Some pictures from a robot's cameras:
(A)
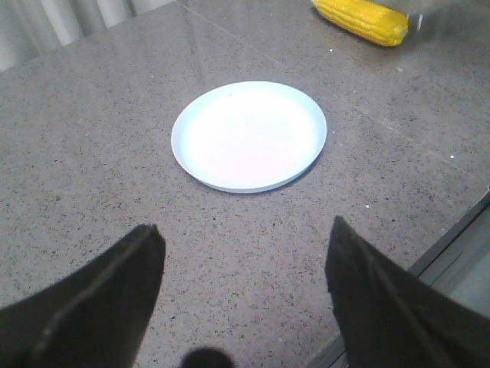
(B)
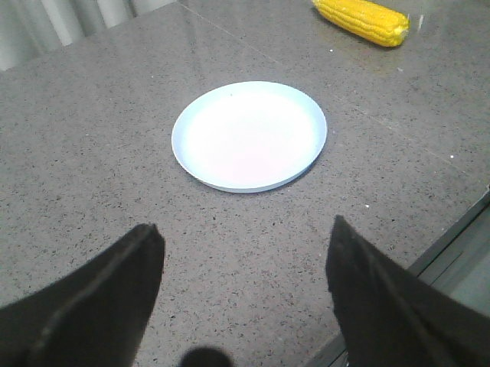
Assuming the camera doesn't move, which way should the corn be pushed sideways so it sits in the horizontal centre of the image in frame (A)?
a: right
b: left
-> b
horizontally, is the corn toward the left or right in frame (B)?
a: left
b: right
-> b
